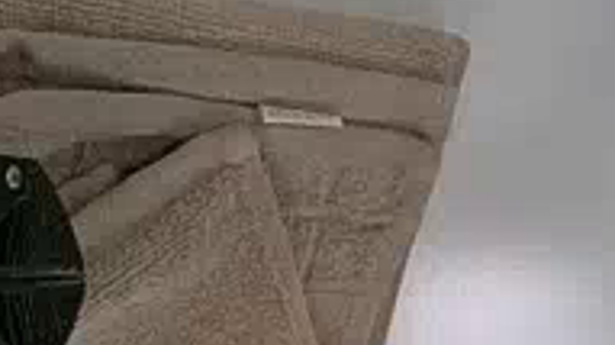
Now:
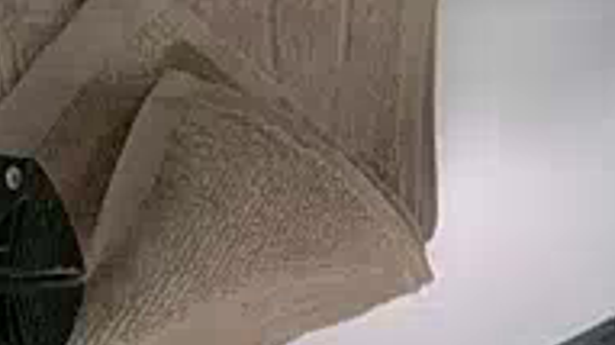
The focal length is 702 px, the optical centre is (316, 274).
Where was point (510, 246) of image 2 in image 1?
out of view
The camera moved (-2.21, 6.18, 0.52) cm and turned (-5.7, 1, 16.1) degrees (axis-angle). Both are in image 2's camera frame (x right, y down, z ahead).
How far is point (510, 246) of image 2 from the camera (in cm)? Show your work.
Same point in image 1: out of view, so can't triangulate
Depth ≈ 40.0 cm
